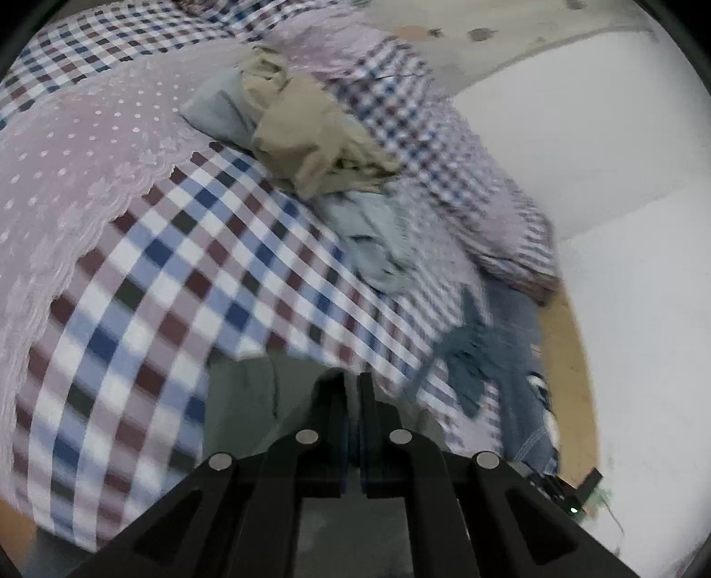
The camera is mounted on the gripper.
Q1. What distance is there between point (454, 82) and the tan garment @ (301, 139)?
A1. 40.9 in

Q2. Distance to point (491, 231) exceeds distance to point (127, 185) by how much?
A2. 28.3 in

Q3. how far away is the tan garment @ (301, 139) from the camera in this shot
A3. 11.9 in

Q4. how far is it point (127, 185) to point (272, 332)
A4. 8.6 in

